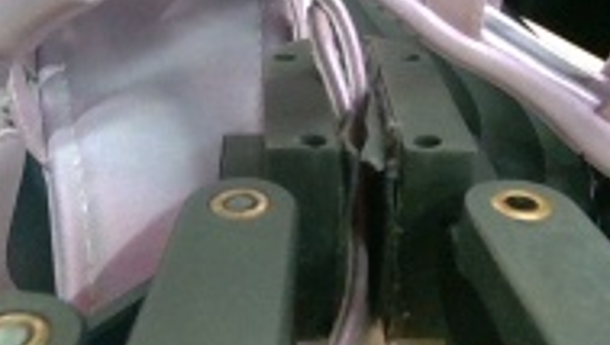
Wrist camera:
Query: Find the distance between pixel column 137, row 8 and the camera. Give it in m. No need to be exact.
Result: 0.13 m.
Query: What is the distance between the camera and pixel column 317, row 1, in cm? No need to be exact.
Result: 13 cm.
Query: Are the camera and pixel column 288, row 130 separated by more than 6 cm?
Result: Yes.
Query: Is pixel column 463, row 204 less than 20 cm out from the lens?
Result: Yes.
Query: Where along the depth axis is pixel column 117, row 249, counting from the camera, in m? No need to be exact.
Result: 0.12 m.
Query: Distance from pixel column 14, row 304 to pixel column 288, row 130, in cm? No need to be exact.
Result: 4 cm.
